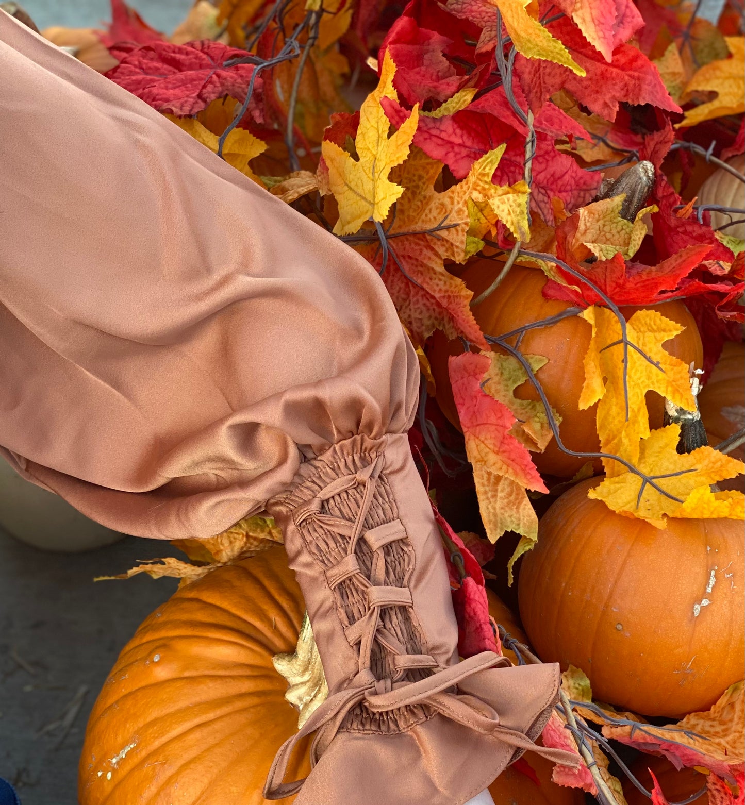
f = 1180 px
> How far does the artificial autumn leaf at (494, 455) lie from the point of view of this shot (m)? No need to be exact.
0.60 meters or so.
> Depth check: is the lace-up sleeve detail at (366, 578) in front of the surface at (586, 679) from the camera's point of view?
Yes
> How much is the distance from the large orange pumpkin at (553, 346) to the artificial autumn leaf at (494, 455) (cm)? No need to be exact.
Best guess: 8 centimeters.
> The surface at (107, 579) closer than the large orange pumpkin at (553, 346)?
No
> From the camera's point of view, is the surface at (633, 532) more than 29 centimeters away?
Yes
